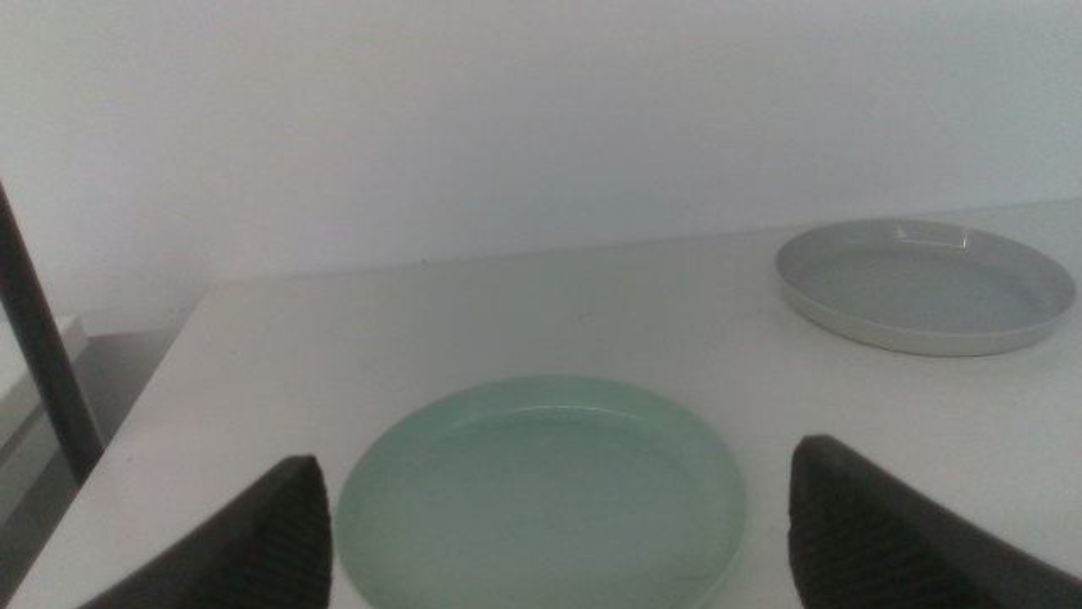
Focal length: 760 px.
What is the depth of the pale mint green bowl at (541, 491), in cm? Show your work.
Actual span ≈ 18.7 cm
Edges: (342, 492), (744, 492)
Apparent span = 744 - 342 = 402 px
Distance from the camera = focal length * actual span / apparent span = 760 * 18.7 / 402 = 35.4 cm
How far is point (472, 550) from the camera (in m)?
0.345
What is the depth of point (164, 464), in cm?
42.4
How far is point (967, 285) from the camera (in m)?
0.561
